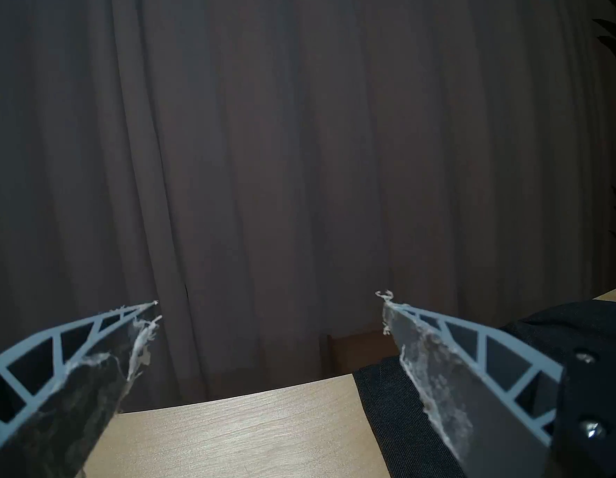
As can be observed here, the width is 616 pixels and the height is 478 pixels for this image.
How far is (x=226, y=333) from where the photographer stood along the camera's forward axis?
105.5 centimetres

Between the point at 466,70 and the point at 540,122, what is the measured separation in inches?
12.98

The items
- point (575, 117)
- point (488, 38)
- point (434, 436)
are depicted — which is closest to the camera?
point (434, 436)

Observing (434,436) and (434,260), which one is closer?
(434,436)

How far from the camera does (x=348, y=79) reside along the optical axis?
996 mm

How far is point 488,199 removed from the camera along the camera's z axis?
1.086 meters

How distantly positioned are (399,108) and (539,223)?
62.5 cm

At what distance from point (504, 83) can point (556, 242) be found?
0.588 metres

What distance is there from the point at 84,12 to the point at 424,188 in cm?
114.5

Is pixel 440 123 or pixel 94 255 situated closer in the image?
pixel 94 255

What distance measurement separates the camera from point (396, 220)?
109.9 centimetres

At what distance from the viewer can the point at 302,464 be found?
0.292 meters

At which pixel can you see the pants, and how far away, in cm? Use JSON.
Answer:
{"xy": [415, 455], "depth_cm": 27.9}

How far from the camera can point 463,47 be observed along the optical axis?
3.236 feet

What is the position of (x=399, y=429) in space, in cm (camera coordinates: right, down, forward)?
(8.6, 17.6, 31.0)

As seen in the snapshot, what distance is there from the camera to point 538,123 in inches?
42.46

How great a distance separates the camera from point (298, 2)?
36.65 inches

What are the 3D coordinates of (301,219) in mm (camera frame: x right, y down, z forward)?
(-16, -57, 1046)
